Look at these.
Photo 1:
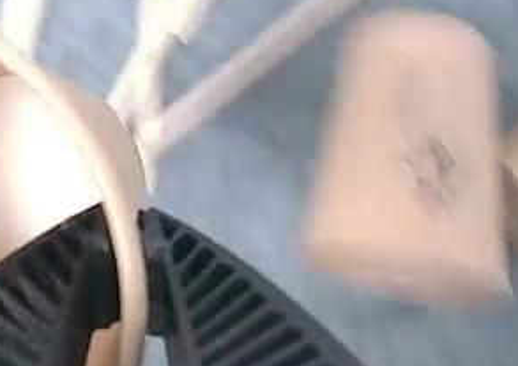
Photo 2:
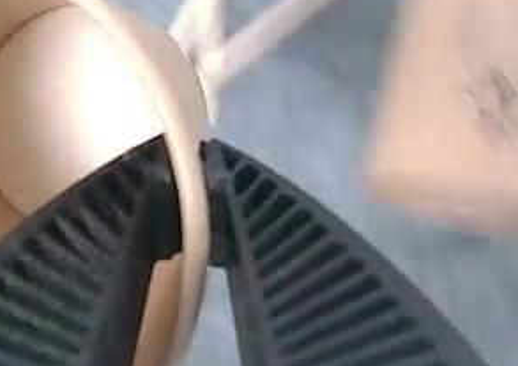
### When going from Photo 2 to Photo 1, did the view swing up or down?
up

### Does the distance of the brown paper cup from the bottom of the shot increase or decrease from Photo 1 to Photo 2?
increase

